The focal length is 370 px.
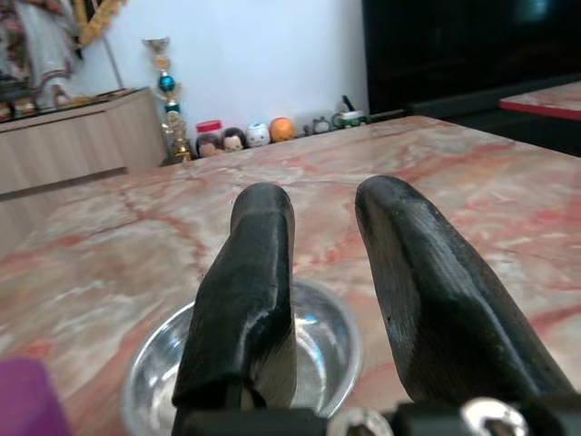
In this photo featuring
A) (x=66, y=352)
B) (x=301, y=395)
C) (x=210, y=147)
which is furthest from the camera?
(x=210, y=147)

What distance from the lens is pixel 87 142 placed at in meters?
0.94

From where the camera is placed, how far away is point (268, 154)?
85.8cm

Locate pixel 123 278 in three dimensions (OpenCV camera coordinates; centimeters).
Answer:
(-20.0, 7.7, 43.9)

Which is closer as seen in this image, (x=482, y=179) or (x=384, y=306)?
(x=384, y=306)

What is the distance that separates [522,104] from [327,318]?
928mm

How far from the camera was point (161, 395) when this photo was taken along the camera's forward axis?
233 mm

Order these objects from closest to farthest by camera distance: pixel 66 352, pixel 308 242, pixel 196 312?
1. pixel 196 312
2. pixel 66 352
3. pixel 308 242

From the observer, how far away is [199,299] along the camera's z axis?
0.07m

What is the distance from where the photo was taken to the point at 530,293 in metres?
0.29

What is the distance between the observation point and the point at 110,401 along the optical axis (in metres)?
0.27

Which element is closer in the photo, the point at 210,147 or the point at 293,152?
the point at 293,152

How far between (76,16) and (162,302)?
4.514 ft

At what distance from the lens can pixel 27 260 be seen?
0.54 m

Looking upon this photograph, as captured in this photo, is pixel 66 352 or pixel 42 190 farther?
pixel 42 190

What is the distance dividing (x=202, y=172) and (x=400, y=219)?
0.78 m

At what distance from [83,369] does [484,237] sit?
406 mm

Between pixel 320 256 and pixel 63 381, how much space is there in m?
0.26

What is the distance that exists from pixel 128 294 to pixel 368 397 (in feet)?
0.94

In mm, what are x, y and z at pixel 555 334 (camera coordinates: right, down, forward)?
(189, 85, 256)

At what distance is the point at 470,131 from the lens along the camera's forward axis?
75.2cm

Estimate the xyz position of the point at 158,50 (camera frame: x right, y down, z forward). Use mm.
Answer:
(-503, -632, 1393)

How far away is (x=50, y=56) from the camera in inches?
45.37
